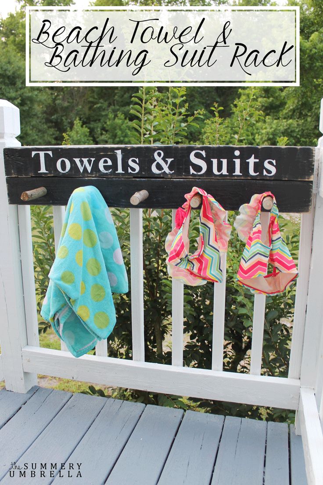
The estimate for the length of the black painted wood sign is 0.97 metres.
